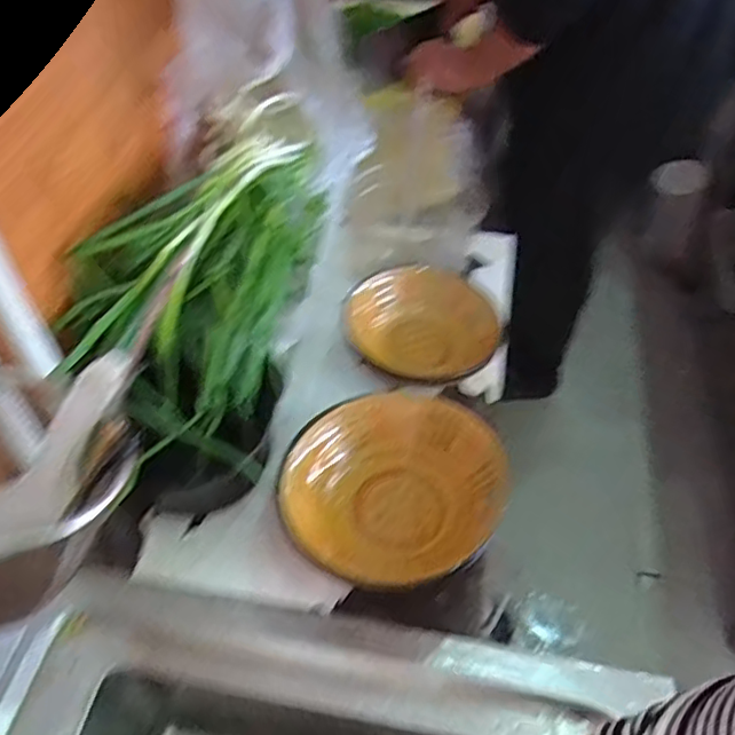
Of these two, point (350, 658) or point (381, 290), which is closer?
point (350, 658)

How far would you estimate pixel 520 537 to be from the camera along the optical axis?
1427mm

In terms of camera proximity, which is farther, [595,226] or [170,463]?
[595,226]

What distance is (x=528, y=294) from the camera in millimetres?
1760

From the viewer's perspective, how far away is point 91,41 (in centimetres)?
68.3

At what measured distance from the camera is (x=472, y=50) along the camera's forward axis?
112.7 centimetres

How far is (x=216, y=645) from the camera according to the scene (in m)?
0.59

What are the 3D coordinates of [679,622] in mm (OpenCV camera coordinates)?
(597, 487, 1289)

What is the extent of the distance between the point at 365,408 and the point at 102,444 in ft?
0.95

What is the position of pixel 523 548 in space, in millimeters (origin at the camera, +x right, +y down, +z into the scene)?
(327, 380, 1412)

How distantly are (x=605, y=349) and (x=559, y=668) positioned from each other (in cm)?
133.9

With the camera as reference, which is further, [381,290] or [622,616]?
[622,616]

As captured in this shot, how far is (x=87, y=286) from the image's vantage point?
666 mm

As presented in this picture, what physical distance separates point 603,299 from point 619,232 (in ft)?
0.58

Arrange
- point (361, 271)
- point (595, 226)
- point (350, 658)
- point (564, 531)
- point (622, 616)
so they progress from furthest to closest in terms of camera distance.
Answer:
1. point (595, 226)
2. point (564, 531)
3. point (622, 616)
4. point (361, 271)
5. point (350, 658)

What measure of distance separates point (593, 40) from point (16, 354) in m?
1.14

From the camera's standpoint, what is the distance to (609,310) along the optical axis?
69.51 inches

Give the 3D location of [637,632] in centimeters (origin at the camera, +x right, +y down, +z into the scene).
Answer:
(51.7, 50.8, 129.2)

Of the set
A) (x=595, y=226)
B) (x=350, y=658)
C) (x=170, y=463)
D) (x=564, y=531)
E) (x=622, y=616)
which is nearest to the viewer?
(x=350, y=658)

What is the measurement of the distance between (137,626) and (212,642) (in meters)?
0.07

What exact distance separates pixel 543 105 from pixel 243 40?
2.867ft

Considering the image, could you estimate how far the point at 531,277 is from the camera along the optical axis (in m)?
1.75

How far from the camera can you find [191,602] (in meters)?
0.61
